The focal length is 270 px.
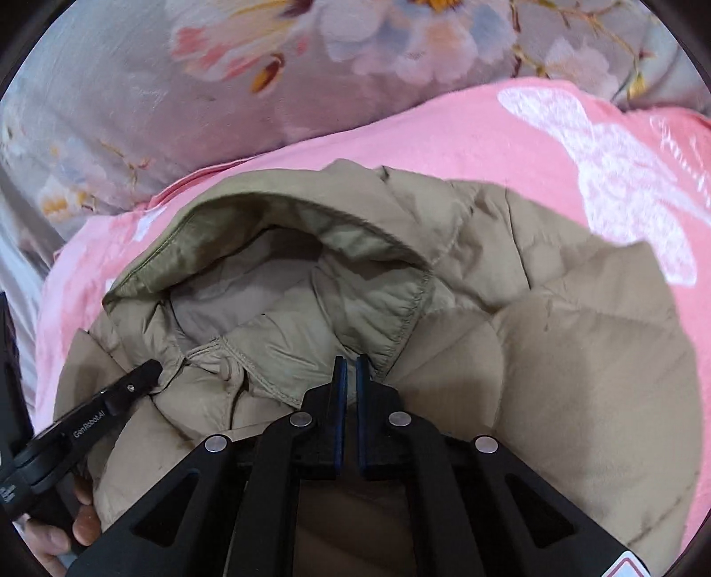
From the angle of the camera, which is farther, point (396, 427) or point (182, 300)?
point (182, 300)

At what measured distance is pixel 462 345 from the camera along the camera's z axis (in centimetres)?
9.1

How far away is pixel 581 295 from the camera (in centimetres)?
7.3

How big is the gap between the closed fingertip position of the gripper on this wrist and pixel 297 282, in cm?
5.7

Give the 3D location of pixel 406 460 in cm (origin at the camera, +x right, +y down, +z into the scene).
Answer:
(1.3, 4.2, 6.2)

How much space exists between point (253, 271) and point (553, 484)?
172 millimetres

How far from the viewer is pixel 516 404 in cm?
6.7

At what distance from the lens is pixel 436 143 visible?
188mm

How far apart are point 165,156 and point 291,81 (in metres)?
0.232

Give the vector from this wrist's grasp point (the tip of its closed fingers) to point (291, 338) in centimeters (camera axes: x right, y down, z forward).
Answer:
(-3.2, -1.8, -0.4)

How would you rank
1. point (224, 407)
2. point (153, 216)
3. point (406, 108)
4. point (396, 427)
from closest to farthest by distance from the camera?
point (396, 427) → point (224, 407) → point (406, 108) → point (153, 216)

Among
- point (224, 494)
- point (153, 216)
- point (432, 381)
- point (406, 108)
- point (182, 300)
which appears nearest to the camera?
point (224, 494)

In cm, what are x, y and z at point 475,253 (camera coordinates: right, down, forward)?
(4.9, -1.9, 10.5)

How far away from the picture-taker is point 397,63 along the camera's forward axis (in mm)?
217

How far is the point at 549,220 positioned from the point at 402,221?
0.075 metres

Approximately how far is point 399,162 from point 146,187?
454 mm

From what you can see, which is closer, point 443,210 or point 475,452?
point 475,452

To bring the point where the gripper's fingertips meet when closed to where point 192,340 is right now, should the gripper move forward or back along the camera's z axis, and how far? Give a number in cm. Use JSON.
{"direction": "forward", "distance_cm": 2.9}

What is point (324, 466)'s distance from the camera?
6.0 centimetres

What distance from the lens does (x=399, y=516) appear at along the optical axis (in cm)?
6.8

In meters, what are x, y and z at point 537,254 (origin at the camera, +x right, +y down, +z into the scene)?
(0.073, -0.018, 0.093)

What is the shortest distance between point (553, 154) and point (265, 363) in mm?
262

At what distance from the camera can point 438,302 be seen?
10.7 centimetres

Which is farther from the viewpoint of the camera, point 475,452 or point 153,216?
point 153,216

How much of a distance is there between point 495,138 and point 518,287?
0.577ft

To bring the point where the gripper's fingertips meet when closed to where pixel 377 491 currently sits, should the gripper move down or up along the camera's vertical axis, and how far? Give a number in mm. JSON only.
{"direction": "down", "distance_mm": 27}

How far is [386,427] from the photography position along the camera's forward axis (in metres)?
0.071
